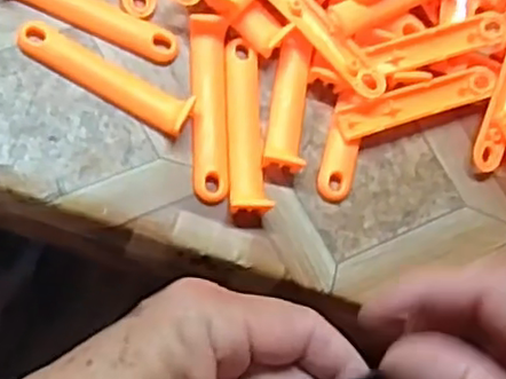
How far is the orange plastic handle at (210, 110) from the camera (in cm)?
29.8
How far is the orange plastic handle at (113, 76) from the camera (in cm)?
29.0
